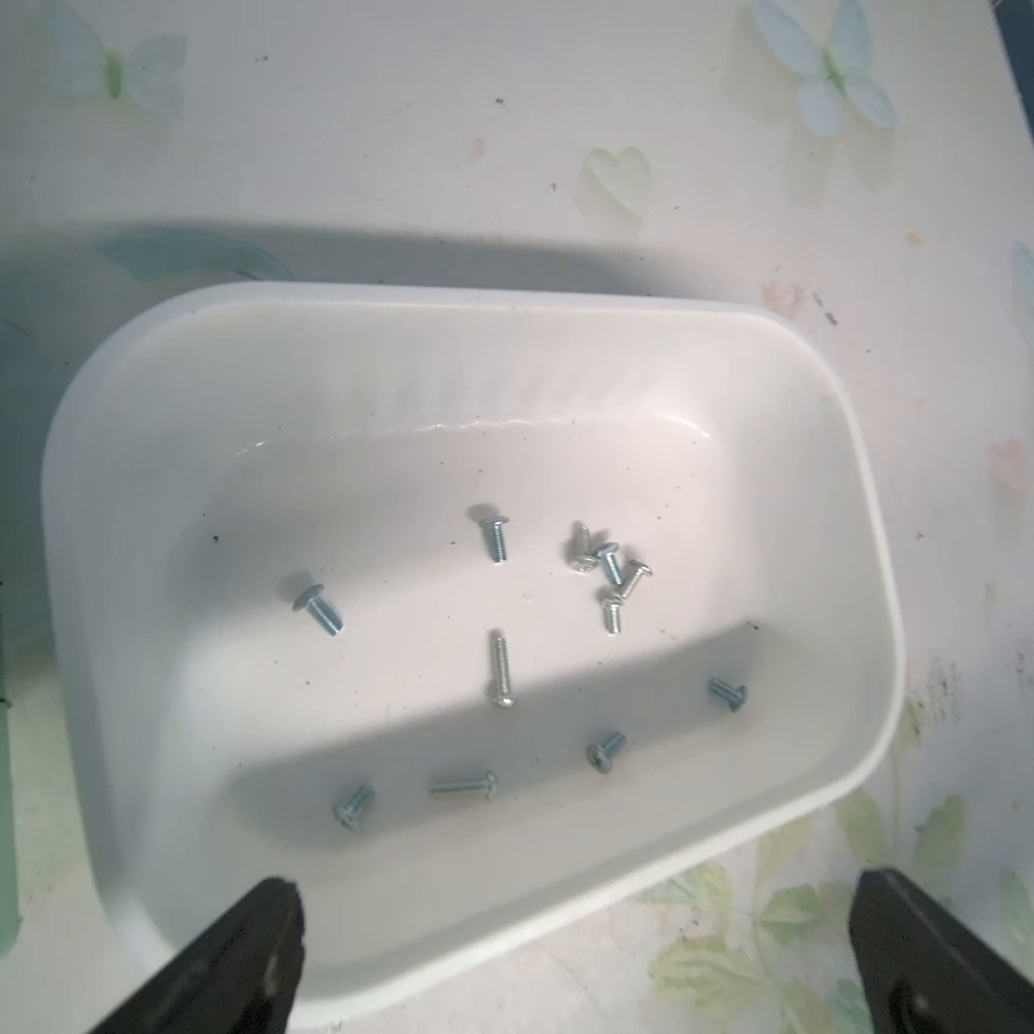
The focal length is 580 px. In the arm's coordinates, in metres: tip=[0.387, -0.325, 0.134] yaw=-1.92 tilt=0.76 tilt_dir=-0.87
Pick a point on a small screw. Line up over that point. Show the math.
Small screw: at (601, 751)
Going straight down, the gripper lands at: (434, 759)
Gap right in the image ≈ 0.063 m
Gap up in the image ≈ 0.000 m
Image right, in the arm's axes = (cos(yaw), sin(yaw)) = (cos(-1.92), sin(-1.92)) = (-0.342, -0.940)
Image up, in the arm's axes = (-sin(yaw), cos(yaw)) = (0.940, -0.342)
Move = gap right × image right + gap up × image up = 0.063 × (-0.342, -0.940) + 0.000 × (0.940, -0.342) = (-0.022, -0.059) m
New position = tip + move = (0.387, -0.325) + (-0.022, -0.059) = (0.365, -0.384) m
Distance to move = √((-0.022)² + (-0.059)²) = 0.063 m
Already lined up (within 0.02 m)? 0.063 ≥ 0.02, so no
